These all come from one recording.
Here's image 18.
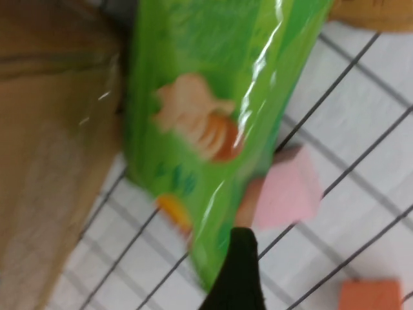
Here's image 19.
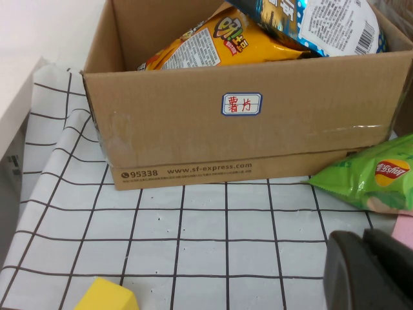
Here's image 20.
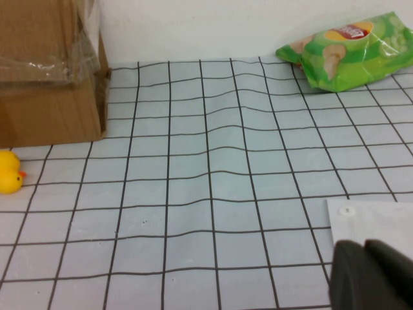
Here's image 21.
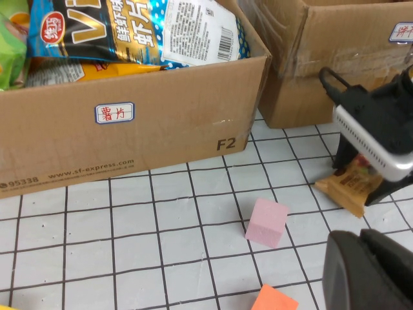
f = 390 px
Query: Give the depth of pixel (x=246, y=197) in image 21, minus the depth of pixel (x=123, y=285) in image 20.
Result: 8.8 cm
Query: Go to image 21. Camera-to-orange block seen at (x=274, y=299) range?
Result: 34.3 cm
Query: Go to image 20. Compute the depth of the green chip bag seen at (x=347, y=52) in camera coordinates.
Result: 56.3 cm
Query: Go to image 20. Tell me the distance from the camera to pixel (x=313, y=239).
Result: 40.5 cm
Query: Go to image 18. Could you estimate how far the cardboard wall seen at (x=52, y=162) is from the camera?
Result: 22.4 cm
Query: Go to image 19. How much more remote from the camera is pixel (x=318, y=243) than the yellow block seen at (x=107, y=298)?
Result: 7.6 cm
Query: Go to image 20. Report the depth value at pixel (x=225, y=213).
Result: 42.9 cm
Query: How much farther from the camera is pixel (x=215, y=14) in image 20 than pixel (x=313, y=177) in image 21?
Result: 12.7 cm
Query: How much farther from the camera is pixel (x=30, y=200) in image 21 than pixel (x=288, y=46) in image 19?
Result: 7.3 cm
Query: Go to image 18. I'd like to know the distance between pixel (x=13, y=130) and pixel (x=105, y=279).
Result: 19.5 cm
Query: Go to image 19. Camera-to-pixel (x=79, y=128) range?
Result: 51.0 cm
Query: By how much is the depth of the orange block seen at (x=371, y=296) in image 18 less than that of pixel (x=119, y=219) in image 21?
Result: 19.9 cm
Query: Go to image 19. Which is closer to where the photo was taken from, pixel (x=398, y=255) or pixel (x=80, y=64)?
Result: pixel (x=398, y=255)
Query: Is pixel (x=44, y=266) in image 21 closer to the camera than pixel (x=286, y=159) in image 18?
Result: nope
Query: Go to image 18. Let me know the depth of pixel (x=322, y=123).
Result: 23.0 cm
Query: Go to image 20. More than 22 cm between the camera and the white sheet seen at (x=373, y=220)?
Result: yep
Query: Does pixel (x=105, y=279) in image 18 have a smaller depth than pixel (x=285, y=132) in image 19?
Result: yep
